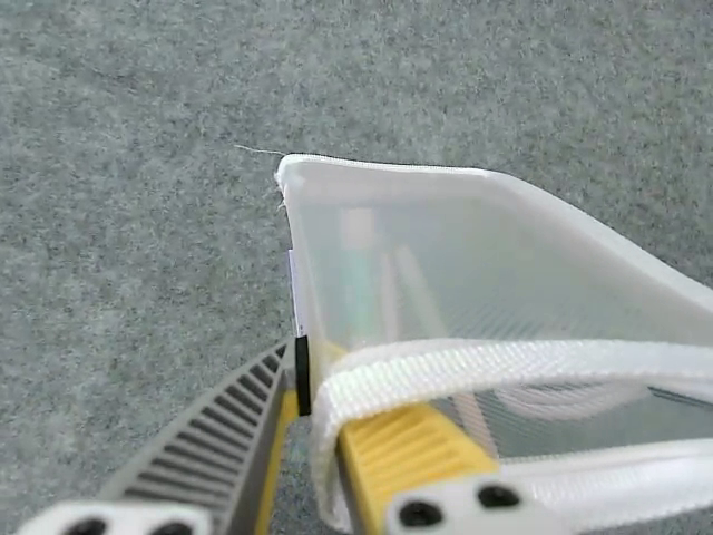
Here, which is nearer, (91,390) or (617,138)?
(91,390)

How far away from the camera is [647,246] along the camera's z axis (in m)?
0.327

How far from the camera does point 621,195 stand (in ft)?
1.065

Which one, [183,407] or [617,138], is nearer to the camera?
[183,407]

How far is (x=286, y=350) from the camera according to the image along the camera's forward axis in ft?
0.426

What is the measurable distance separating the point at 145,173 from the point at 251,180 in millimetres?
54

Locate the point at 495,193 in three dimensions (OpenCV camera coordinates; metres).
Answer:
(0.088, -0.038, 0.295)

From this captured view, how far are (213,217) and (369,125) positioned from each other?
10.2cm

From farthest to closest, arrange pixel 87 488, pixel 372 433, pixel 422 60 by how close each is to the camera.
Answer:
1. pixel 422 60
2. pixel 87 488
3. pixel 372 433

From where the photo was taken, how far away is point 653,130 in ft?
1.090

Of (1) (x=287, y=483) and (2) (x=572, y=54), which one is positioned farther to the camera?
(2) (x=572, y=54)

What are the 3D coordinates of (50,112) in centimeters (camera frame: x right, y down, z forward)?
(-14.7, -7.4, 25.4)

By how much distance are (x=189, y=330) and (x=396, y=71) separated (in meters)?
0.186

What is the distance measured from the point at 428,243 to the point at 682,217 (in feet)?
0.634

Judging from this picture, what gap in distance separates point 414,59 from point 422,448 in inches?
10.12

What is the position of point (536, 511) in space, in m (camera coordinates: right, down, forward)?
(0.027, 0.035, 0.072)

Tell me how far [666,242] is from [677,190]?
0.119 ft

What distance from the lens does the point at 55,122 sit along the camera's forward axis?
0.254m

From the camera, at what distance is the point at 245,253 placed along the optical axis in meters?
0.272

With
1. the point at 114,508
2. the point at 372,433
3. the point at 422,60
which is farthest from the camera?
the point at 422,60

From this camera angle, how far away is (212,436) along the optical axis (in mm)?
92

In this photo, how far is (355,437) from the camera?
9.9 centimetres

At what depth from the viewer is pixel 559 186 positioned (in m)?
0.315
